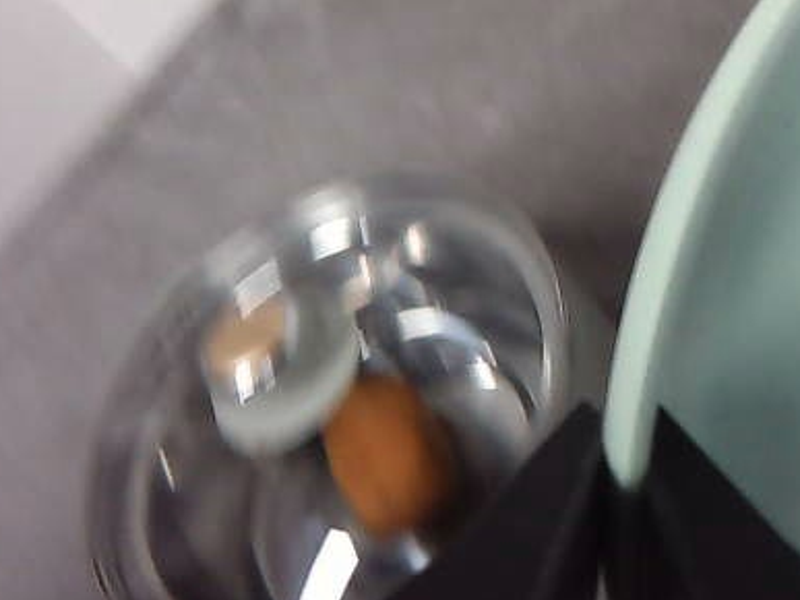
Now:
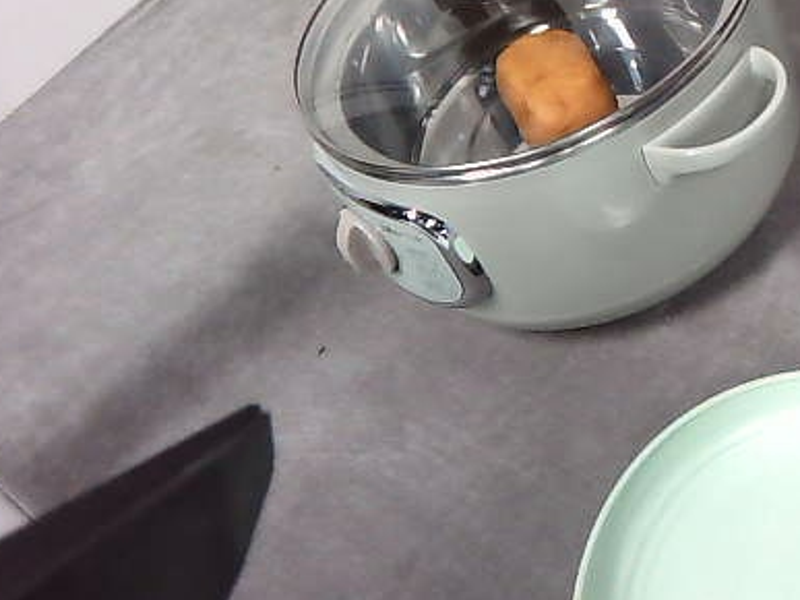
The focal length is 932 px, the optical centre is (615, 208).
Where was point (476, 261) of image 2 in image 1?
out of view
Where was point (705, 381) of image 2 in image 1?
out of view
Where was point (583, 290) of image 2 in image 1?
out of view
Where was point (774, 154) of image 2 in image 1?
hidden
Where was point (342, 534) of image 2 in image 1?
out of view
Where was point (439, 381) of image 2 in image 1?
out of view
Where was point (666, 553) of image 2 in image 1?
out of view
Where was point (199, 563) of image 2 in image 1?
on the gripper
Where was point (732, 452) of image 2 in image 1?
out of view
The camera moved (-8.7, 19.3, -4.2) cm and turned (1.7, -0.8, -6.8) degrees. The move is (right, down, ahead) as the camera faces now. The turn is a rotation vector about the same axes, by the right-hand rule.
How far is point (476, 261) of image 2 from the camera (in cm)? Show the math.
Match in image 1: out of view, so can't triangulate
Depth ≈ 42.5 cm
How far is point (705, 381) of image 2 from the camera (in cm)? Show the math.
Match in image 1: out of view, so can't triangulate
Depth ≈ 45.2 cm
